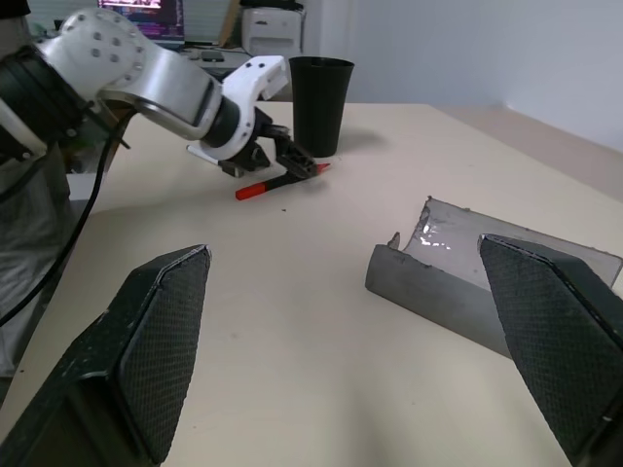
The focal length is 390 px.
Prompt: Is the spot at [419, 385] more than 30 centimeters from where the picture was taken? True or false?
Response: false

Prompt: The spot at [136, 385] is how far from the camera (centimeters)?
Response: Looks like 6.0 centimeters.

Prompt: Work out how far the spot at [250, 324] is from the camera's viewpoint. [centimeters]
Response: The depth is 24.8 centimeters.

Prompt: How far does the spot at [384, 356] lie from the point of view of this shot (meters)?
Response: Roughly 0.232 meters.

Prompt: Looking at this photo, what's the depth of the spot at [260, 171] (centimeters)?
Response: It's 45.0 centimeters away.

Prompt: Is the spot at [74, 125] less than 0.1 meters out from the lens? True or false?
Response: false

